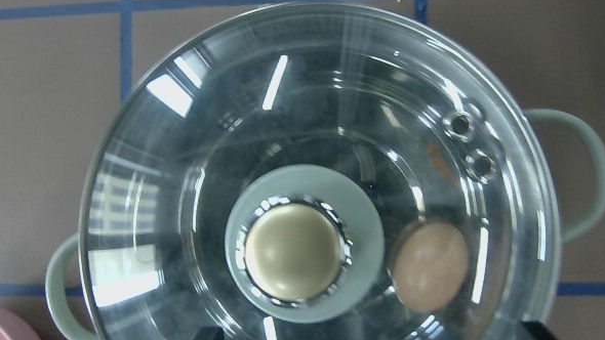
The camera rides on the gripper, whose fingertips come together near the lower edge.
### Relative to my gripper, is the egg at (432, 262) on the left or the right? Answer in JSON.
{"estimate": "right"}

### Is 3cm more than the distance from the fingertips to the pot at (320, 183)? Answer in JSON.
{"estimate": false}

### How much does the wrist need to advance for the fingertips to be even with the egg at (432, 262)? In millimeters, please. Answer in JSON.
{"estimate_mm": 132}

